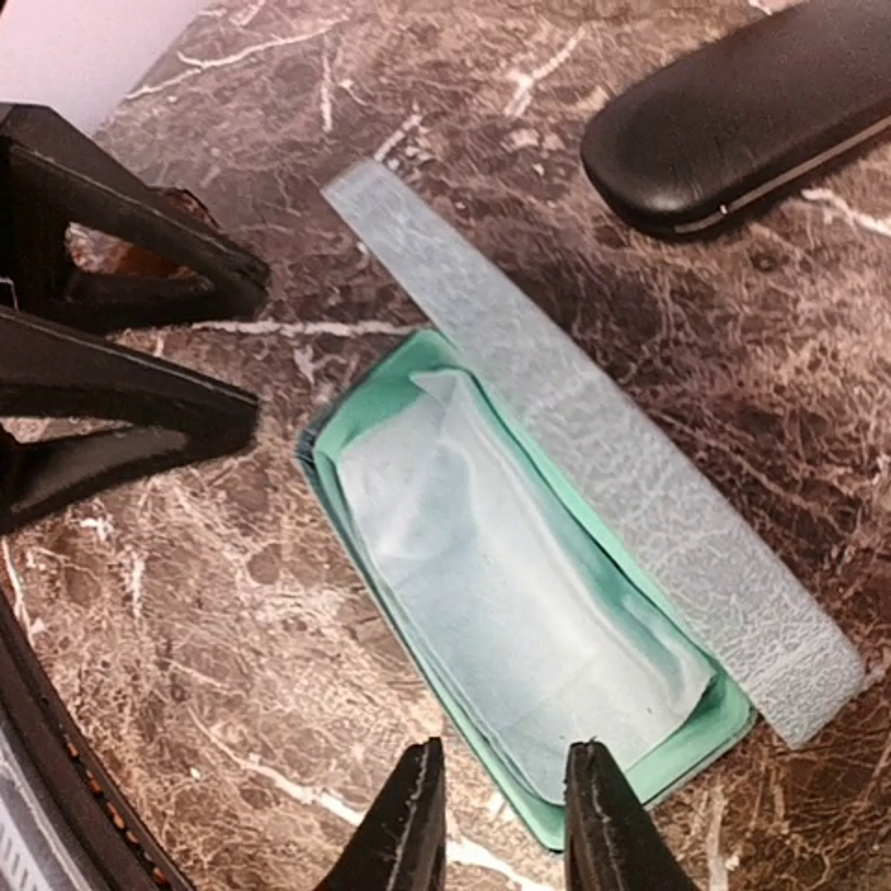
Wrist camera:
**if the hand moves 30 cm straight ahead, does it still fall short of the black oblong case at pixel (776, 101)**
no

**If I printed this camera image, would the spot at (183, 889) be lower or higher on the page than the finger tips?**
lower

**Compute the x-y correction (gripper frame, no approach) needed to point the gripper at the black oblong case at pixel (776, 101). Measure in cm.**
right by 8.8 cm, up by 11.4 cm

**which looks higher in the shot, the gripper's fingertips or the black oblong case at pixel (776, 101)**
the black oblong case at pixel (776, 101)

